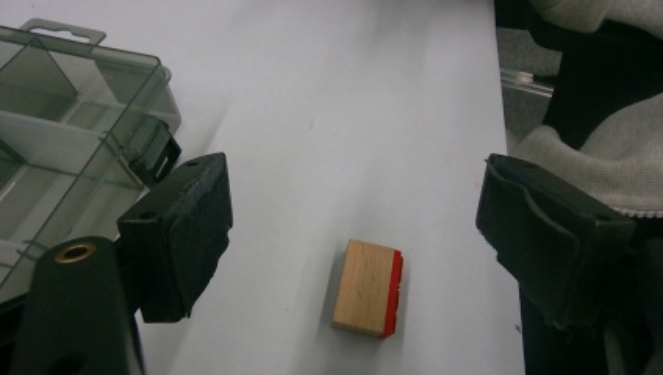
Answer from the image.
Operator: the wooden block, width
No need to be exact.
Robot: Approximately 23 mm.
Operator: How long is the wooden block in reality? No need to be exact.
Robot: Approximately 35 mm.
